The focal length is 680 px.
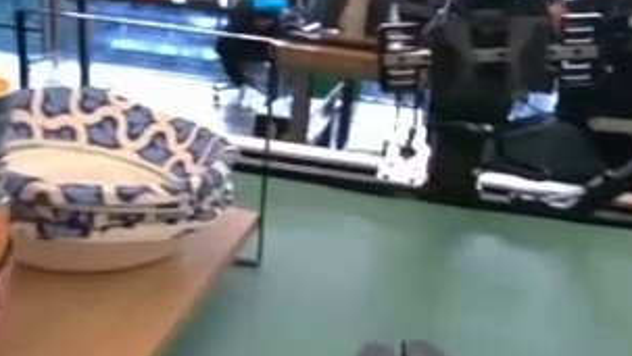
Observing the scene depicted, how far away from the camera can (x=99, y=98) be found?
0.530 meters

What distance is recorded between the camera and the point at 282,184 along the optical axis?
0.788 m

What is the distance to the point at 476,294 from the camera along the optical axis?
55.9cm

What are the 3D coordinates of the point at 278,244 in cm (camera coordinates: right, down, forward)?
(-3.4, 6.3, 62.4)

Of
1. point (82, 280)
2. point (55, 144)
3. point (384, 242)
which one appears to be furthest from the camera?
point (384, 242)

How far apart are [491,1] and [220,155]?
279 millimetres

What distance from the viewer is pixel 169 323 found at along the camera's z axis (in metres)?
0.379

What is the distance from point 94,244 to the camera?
385 millimetres

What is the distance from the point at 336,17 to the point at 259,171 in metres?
1.920

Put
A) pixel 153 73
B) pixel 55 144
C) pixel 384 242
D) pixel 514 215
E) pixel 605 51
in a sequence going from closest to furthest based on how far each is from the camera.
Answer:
pixel 55 144 → pixel 605 51 → pixel 384 242 → pixel 514 215 → pixel 153 73

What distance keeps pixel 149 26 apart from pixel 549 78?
13.444ft

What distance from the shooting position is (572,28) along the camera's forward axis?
57.2 cm

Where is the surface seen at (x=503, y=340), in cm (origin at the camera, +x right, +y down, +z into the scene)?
(13.9, 12.1, 48.8)

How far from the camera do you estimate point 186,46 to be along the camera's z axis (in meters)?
4.363

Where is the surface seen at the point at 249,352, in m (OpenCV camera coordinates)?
(-0.044, 0.117, 0.441)

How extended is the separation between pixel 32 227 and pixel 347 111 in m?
2.855

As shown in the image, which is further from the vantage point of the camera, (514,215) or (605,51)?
(514,215)

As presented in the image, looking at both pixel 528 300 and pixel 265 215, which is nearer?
pixel 528 300

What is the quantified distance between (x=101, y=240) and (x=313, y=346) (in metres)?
0.162

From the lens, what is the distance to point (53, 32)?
4.559m

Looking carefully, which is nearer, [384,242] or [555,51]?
[555,51]

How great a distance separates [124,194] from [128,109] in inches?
6.78

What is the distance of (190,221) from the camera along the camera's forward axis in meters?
0.416
